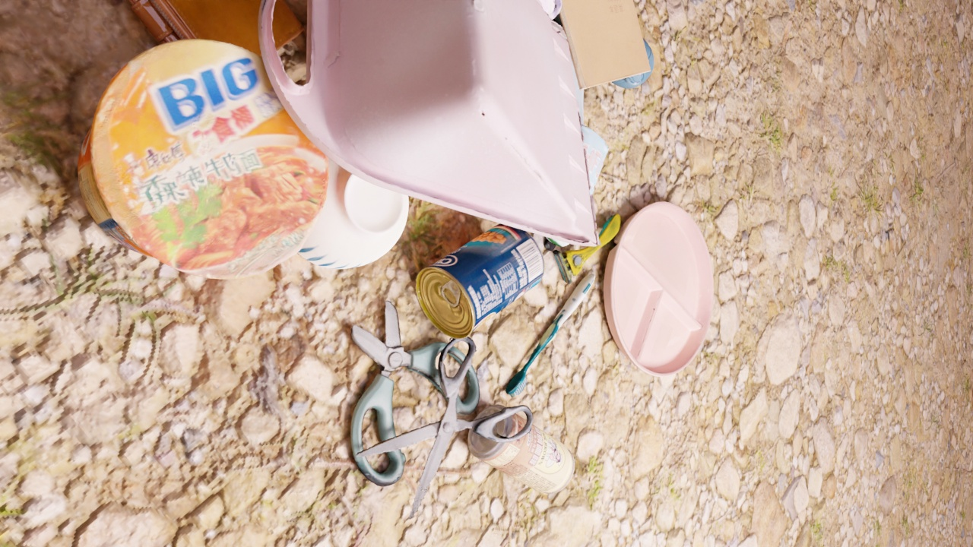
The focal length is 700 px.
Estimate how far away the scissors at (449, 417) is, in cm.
64.8
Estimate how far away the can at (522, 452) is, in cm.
72.9
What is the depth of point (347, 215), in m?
0.56
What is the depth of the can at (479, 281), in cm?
68.1
